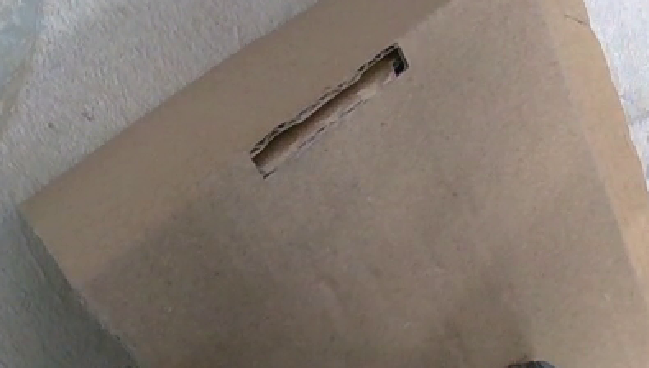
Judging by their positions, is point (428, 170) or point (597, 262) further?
point (597, 262)

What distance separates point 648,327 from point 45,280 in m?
0.130

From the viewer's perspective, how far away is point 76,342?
14.8cm

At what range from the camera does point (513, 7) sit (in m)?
0.122

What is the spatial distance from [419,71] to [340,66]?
0.042 ft

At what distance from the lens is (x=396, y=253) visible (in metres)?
0.119

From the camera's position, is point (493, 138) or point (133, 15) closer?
point (493, 138)

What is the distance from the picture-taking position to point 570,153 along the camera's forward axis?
132mm

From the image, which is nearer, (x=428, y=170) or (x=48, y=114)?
(x=428, y=170)

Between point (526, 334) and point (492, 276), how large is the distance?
0.055ft

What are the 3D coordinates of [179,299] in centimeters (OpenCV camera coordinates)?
(-2.0, 1.7, 10.1)

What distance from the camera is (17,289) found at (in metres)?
0.141

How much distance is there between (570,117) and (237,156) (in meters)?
0.065

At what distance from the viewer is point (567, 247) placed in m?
0.136

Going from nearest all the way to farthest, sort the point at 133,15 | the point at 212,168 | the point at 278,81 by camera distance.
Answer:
the point at 212,168
the point at 278,81
the point at 133,15

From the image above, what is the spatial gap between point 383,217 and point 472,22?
0.035m

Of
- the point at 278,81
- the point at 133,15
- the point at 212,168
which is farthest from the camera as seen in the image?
the point at 133,15

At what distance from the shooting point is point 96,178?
127 millimetres

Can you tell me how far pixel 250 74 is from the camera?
0.446 feet

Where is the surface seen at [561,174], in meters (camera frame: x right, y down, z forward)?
(0.045, -0.002, 0.132)

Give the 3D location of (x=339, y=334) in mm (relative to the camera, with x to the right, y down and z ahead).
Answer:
(3, 25, 115)

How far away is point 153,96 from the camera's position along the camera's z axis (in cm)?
14.8

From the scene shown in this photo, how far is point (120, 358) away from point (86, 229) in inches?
2.23
